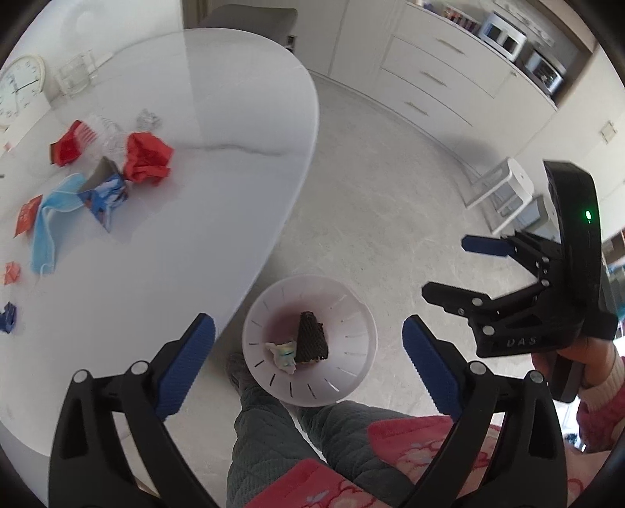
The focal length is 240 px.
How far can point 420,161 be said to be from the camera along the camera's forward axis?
142.3 cm

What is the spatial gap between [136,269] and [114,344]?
8.2cm

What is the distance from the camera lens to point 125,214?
219mm

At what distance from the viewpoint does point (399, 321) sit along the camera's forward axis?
1.001 m

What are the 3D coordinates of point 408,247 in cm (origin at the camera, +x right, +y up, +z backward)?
(50.8, 3.8, -115.0)

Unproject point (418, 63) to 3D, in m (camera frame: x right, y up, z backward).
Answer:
(0.752, 1.300, -1.123)

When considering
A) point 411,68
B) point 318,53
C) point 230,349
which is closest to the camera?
point 230,349

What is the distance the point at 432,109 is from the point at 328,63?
0.911m

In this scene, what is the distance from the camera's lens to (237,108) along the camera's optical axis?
30.7 cm

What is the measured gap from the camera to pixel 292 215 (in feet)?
3.655

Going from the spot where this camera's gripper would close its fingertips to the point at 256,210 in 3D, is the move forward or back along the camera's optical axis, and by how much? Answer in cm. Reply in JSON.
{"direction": "forward", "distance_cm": 11.4}

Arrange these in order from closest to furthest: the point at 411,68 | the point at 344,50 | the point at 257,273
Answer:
the point at 257,273
the point at 411,68
the point at 344,50

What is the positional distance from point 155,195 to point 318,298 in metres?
0.412

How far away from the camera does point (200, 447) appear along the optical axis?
675 mm

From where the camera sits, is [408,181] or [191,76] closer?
[191,76]

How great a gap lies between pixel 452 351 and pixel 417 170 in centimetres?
157.0

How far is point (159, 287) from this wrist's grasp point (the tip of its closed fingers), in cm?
15.8

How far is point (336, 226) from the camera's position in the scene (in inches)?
44.41

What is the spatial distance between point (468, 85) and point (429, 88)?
0.991 feet

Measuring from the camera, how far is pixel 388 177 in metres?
1.308

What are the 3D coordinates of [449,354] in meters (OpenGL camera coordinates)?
(0.053, -0.037, -0.074)

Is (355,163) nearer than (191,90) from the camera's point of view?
No

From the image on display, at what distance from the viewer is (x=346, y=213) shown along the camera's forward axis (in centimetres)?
116.4

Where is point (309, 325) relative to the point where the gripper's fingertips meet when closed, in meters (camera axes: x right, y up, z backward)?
(0.004, -0.145, -0.463)

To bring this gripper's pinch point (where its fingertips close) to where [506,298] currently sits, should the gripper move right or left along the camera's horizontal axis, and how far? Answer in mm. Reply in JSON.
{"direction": "right", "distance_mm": 127}

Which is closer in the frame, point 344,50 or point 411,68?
point 411,68

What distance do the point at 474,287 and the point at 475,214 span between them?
54.7 centimetres
